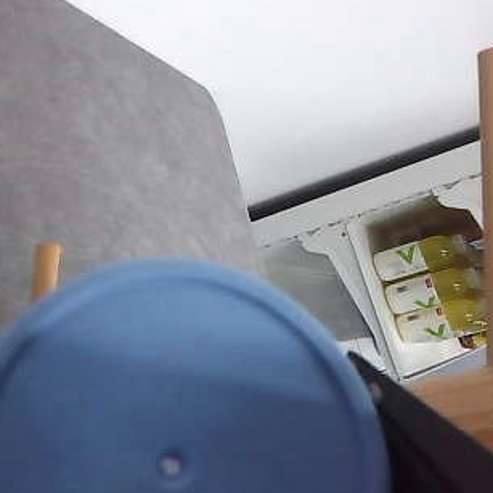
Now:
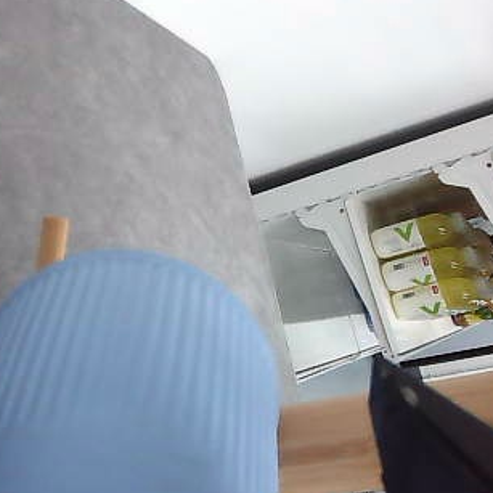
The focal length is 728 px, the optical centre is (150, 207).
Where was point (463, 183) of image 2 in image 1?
[462, 205]
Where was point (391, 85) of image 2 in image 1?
[386, 111]
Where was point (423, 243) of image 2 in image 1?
[425, 265]
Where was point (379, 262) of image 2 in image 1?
[383, 285]
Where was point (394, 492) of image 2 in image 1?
on the gripper
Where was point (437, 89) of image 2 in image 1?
[432, 113]
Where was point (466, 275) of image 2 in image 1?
[469, 296]
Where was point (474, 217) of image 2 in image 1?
[476, 239]
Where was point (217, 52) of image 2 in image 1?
[214, 82]
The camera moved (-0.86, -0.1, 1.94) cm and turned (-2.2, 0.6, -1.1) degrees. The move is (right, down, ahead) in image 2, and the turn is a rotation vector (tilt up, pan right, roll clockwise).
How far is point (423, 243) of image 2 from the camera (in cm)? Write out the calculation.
In image 1: (425, 265)
Lens distortion: small
With the camera's turn undone = (425, 265) rotated by (2.2, -0.6, 1.1) degrees = (415, 242)
Shift in x = 415 − 423 = -8 px, too small to triangulate
Depth by eye ≈ 157.6 cm
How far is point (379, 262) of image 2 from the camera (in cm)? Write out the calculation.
In image 1: (383, 285)
Lens distortion: small
With the camera's turn undone = (383, 285) rotated by (2.2, -0.6, 1.1) degrees = (373, 261)
Shift in x = 373 − 379 = -6 px, too small to triangulate
Depth by eye ≈ 161.3 cm
